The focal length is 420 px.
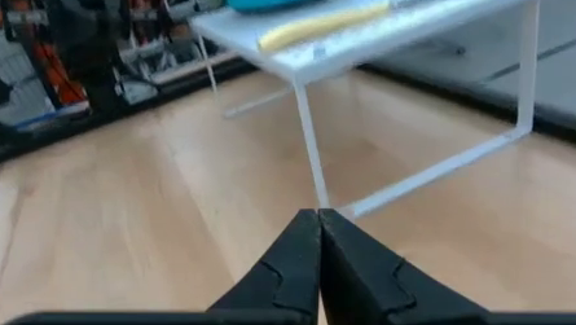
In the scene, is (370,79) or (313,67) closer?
(313,67)

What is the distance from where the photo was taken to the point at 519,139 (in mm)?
385

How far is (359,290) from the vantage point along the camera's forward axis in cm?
6.9

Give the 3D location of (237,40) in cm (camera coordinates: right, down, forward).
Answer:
(-4.6, -10.9, 37.1)

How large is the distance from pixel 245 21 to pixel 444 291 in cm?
41.5

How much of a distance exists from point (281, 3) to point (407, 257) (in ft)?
0.90

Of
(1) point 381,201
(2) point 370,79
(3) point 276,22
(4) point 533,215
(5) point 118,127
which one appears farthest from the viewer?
(5) point 118,127

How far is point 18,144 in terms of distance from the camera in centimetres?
62.8

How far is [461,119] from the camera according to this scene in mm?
439

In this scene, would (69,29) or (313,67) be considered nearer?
(313,67)

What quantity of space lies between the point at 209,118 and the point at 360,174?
0.921 ft

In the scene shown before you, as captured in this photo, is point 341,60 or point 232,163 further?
point 232,163

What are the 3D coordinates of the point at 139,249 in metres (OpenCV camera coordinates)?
(-0.132, 0.076, 0.365)

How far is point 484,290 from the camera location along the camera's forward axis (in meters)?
0.26

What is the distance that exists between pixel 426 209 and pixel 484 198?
0.04 meters

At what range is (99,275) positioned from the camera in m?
0.35

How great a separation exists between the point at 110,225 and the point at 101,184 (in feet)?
0.33

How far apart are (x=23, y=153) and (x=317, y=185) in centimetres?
53.7

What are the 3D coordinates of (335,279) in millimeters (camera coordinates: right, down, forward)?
(9, 23, 83)

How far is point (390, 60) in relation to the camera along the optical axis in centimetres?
59.0

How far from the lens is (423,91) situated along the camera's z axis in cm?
51.7

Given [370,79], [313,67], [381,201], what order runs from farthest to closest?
[370,79]
[381,201]
[313,67]

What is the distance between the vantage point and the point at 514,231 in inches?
11.47
